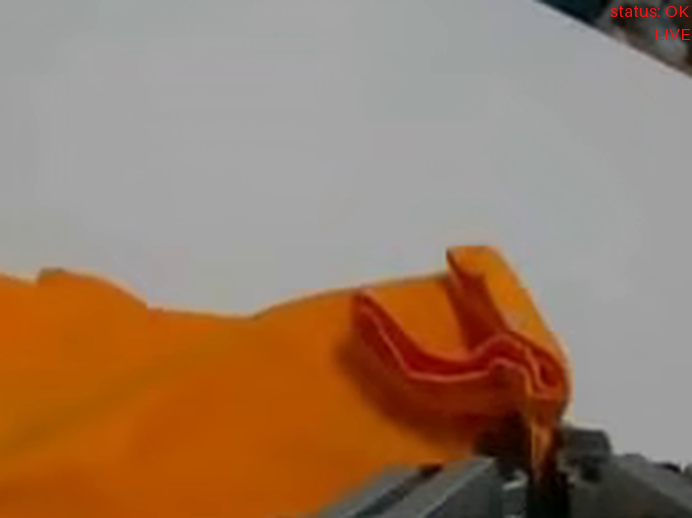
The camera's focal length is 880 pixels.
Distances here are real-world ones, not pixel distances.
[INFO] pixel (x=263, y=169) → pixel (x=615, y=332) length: 0.20 m.
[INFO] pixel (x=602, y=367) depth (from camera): 0.42 m.
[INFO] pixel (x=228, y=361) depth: 0.31 m.
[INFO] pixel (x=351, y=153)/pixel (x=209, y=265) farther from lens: Pixel (x=351, y=153).
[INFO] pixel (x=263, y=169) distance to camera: 0.40 m.
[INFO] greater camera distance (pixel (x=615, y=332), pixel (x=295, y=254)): Pixel (x=615, y=332).
